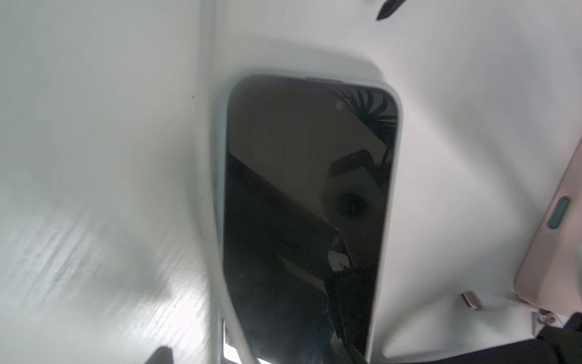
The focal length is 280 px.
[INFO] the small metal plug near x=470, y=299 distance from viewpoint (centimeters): 17.6
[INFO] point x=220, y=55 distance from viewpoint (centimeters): 9.7
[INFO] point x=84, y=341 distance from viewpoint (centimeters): 9.4
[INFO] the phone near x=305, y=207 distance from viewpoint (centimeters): 12.0
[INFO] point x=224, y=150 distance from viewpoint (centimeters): 10.3
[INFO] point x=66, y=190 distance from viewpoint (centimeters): 8.4
